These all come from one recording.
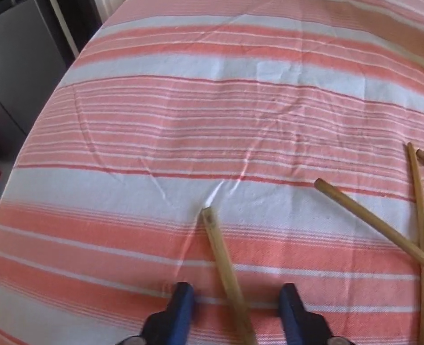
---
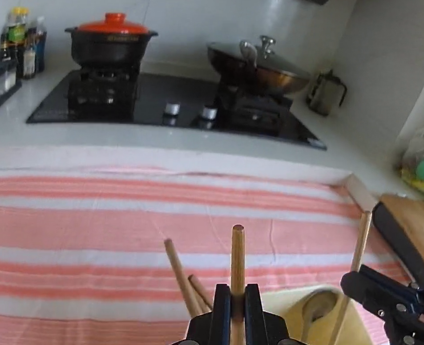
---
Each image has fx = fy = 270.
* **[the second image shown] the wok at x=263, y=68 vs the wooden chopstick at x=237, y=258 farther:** the wok
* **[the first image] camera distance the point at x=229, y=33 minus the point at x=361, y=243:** 10.3 cm
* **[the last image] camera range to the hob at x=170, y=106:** 62.4 cm
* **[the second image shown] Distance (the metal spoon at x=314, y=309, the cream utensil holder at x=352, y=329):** 4.5 cm
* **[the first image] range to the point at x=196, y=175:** 15.0 cm
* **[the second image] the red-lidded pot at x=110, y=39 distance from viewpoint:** 58.0 cm
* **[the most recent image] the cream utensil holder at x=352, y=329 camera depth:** 20.7 cm
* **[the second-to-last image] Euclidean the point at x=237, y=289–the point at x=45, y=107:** 21.3 cm
